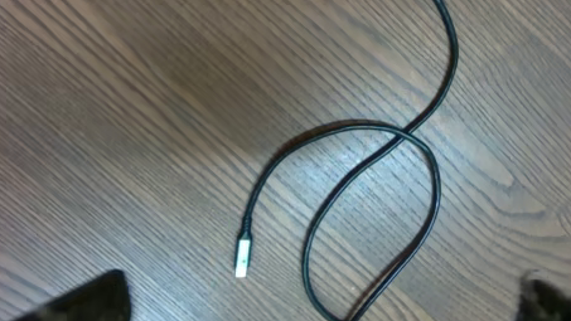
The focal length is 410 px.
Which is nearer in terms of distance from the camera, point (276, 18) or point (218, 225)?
point (276, 18)

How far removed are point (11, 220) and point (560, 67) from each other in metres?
0.40

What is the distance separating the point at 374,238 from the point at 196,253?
13.0cm

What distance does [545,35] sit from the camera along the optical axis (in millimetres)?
279

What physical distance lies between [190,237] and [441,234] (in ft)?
0.61

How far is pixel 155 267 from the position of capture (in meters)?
0.30

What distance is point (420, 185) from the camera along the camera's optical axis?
29.6cm

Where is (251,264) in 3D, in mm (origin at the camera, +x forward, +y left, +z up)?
(304, 24, -76)

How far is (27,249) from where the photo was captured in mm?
299

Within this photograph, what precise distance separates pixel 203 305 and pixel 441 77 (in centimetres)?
23.9

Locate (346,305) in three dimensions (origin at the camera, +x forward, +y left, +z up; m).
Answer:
(0.311, -0.047, -0.110)

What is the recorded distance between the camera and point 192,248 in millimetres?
301

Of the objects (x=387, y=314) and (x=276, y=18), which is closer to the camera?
(x=276, y=18)

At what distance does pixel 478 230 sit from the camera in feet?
0.99

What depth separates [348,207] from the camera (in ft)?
0.98

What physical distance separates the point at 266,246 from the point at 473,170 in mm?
164

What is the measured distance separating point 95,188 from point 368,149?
19.0cm

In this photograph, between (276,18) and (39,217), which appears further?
(39,217)

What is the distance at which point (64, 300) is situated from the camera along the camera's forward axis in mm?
80

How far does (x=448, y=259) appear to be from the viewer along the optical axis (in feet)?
1.01

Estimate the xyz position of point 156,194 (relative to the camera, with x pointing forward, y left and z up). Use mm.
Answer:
(294, 87, -23)
